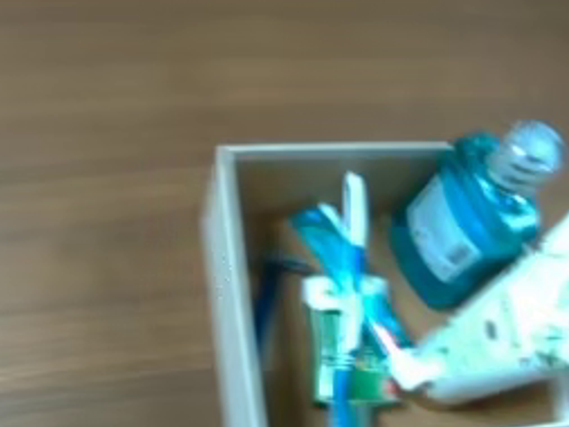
What's the camera depth reading for pixel (142, 34)?
That's 0.588m.
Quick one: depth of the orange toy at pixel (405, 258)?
I can't answer that: there isn't an orange toy in the photo.
Give me the direct distance from pixel (484, 149) to the container at pixel (239, 326).
0.180m
What's the depth to pixel (158, 297)?
0.496m or so.
